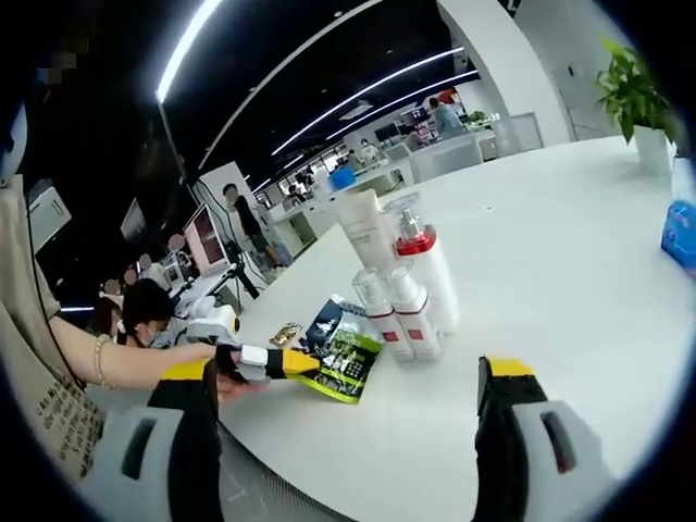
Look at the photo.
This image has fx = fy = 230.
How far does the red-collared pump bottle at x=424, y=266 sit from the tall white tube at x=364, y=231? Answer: roughly 0.070 metres
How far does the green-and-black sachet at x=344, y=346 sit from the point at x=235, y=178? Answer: roughly 4.825 metres
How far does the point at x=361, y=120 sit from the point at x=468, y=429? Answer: roughly 5.941 metres
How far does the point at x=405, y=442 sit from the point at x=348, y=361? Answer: roughly 0.131 metres
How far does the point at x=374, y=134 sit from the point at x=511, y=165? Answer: roughly 5.082 metres
